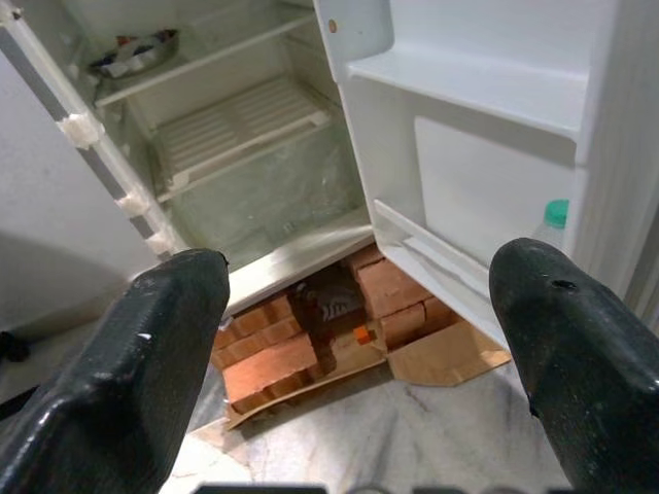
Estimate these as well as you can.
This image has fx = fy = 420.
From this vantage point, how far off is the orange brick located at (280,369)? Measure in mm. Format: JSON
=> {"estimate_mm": 903}
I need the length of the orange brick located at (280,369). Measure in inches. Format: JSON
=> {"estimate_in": 8.1}
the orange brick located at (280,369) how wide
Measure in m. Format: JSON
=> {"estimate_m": 0.109}
